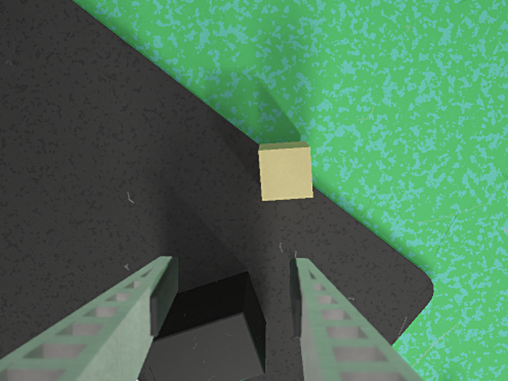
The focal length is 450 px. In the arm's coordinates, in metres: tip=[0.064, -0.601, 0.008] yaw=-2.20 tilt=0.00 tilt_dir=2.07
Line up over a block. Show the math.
Block: pixel (285, 170)
Spot straight below the gripper: (244, 220)
Error right in the picture ≈ 0.017 m
Error up in the picture ≈ 0.027 m
Picture right, in the arm's axes = (cos(yaw), sin(yaw)) = (cos(-2.20), sin(-2.20)) = (-0.589, -0.808)
Picture up, in the arm's axes = (-sin(yaw), cos(yaw)) = (0.808, -0.589)
Move = error right · picture right + error up · picture up = 0.017 · (-0.589, -0.808) + 0.027 · (0.808, -0.589) = (0.012, -0.030) m
Target = tip + move = (0.064, -0.601) + (0.012, -0.030) = (0.076, -0.631) m
Length of the move = √(0.012² + (-0.030)²) = 0.032 m
Lined up before the move (within 0.02 m)? 0.032 ≥ 0.02, so no
